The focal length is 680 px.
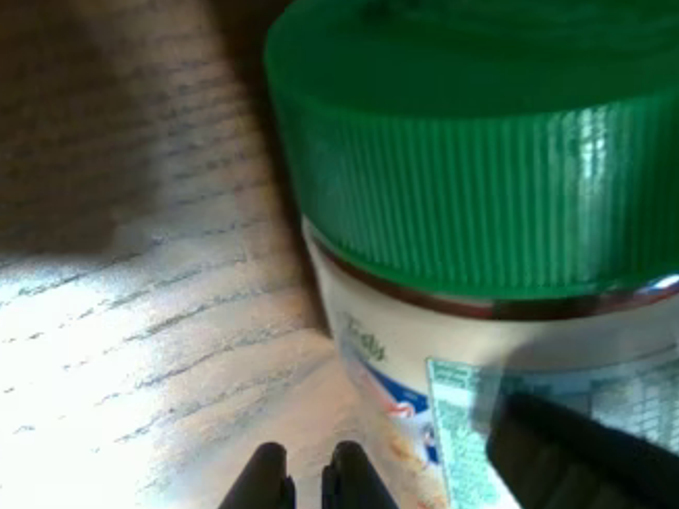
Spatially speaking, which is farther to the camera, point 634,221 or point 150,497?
point 150,497

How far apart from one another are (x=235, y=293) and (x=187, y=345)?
1.3 cm

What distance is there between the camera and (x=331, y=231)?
0.088 meters

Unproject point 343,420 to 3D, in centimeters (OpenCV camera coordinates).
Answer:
(0.1, 3.9, 16.1)

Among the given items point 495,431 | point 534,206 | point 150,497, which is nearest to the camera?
point 534,206

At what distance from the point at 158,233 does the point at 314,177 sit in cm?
3.7

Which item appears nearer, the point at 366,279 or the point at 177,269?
the point at 366,279

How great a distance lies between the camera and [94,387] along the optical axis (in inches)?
4.55

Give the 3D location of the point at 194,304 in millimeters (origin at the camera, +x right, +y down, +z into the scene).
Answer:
(-26, 9, 120)

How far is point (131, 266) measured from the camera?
4.31 inches

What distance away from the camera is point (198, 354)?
0.126 meters

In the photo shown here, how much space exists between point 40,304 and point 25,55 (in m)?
0.038

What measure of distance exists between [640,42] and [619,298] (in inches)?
1.09

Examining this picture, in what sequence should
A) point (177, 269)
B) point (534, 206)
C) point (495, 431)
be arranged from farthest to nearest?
point (177, 269)
point (495, 431)
point (534, 206)

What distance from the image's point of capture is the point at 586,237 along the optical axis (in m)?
0.072

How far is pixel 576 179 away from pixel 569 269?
11 mm

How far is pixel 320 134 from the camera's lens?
0.255 ft

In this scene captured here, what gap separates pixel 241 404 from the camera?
13.8 centimetres

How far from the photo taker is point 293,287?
0.434ft

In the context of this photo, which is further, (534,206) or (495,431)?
(495,431)

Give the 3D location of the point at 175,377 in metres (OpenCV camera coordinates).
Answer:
(-0.031, 0.023, 0.125)

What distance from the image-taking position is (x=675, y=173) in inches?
2.71
